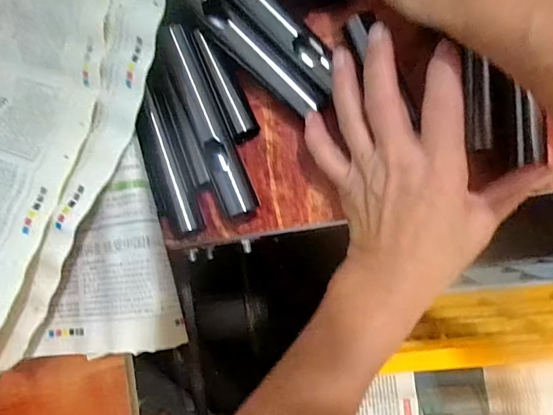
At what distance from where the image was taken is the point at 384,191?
0.265 meters

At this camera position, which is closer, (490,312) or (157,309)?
(157,309)

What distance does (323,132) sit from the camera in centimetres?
29.4

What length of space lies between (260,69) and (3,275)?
219mm

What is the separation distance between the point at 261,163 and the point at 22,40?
0.191 metres

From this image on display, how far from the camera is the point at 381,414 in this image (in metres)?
0.449

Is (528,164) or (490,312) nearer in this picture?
(528,164)

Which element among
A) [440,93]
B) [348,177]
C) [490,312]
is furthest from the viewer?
[490,312]

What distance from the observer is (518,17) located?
19.8cm

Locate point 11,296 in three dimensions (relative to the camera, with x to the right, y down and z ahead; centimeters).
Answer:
(-16.9, 5.7, 27.8)

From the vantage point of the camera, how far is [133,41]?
27.8 centimetres

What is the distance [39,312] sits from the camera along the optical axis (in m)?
0.296

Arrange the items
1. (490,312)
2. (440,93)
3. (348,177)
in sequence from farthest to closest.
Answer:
(490,312)
(348,177)
(440,93)

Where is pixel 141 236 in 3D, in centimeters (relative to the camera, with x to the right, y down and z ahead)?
(-9.0, 2.0, 29.1)

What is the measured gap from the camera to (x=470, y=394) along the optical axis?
437mm

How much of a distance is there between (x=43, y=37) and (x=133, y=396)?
0.927ft

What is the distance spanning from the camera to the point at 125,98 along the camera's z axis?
0.288 metres

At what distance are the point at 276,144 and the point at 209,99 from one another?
61 millimetres

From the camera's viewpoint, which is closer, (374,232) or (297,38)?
(374,232)

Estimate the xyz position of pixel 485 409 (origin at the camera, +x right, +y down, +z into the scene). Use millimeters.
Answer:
(207, 200, 433)

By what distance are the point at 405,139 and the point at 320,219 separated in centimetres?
9.7

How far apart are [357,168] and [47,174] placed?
0.669ft

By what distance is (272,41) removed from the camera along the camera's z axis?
1.011 ft
